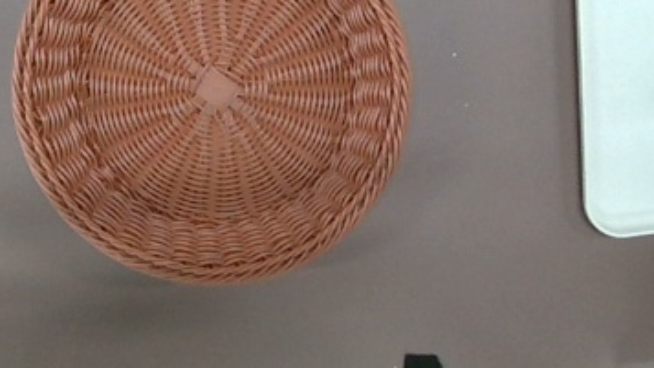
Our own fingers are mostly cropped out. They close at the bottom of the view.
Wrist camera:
<question>How far does the arm still need to advance before the fingertips are even with the basket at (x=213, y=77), in mm? A rough figure will do. Number only.</question>
<answer>416</answer>
<question>you need to point at the basket - up or down in your camera picture?</question>
<answer>up</answer>
